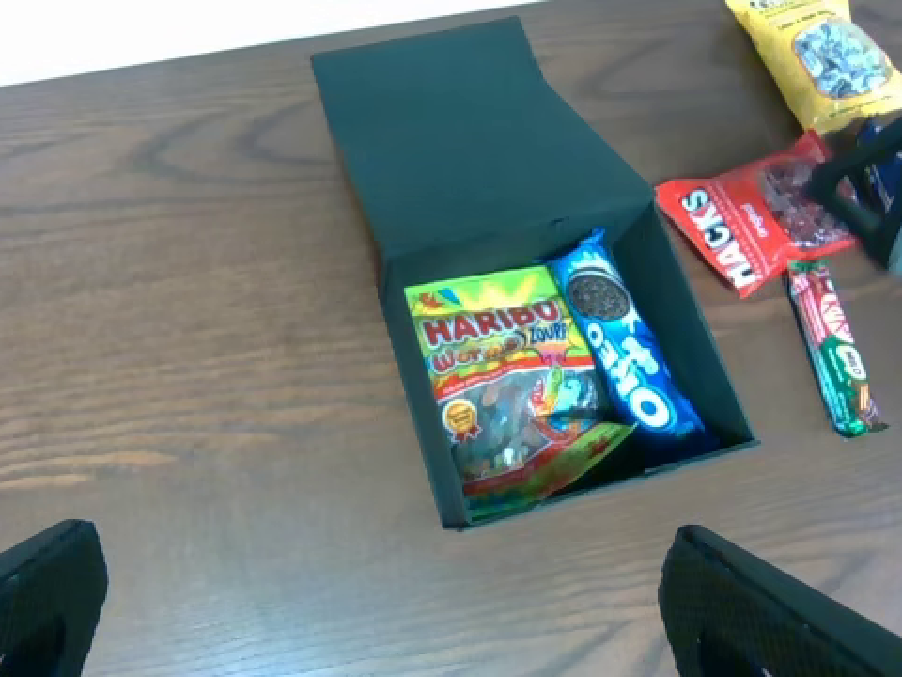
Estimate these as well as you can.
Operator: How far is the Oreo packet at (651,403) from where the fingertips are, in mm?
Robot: That's about 383 mm.
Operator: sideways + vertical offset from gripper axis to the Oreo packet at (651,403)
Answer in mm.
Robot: You'd move 191 mm right and 157 mm down.
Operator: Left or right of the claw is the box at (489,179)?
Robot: Looks like right.
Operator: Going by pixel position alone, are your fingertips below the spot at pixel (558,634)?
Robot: No.
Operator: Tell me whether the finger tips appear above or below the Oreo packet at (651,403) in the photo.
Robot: In the photo, the finger tips are below the Oreo packet at (651,403).
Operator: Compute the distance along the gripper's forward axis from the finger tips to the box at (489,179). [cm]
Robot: Around 38.8 cm to go.
